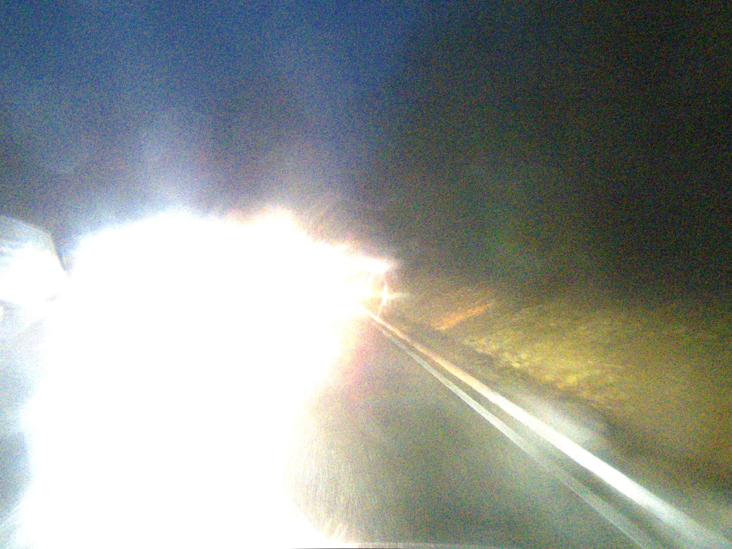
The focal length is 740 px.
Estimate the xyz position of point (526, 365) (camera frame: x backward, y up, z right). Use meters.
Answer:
(-11.87, -1.38, 2.57)

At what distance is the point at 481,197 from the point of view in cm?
3065

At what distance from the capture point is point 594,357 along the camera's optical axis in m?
10.2

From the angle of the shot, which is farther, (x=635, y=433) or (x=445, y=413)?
(x=445, y=413)

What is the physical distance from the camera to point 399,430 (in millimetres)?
7484

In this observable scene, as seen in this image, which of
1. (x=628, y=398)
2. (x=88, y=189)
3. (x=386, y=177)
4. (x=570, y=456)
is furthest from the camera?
(x=88, y=189)

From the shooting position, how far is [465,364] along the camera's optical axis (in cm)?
1216

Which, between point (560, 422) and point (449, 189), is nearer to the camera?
point (560, 422)

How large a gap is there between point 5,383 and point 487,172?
2312cm

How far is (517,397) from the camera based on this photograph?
8985 millimetres

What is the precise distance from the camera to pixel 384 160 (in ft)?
159

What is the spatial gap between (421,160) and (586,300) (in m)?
22.8

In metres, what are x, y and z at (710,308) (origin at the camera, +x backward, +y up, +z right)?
(-9.44, -0.41, 4.35)

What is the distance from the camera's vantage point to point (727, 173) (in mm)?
13632

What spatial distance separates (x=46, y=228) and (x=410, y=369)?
19799 millimetres

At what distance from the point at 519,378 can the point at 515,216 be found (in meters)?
16.6

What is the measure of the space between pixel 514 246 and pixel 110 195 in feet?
136

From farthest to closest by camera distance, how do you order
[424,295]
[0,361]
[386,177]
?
[386,177] → [424,295] → [0,361]

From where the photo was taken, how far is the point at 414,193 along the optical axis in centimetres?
4283

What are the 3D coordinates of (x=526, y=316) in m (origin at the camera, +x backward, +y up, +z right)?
(-16.14, -0.86, 3.49)

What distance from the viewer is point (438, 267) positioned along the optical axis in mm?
42450

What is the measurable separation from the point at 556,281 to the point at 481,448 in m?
12.8

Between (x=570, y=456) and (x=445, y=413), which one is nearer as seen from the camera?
(x=570, y=456)
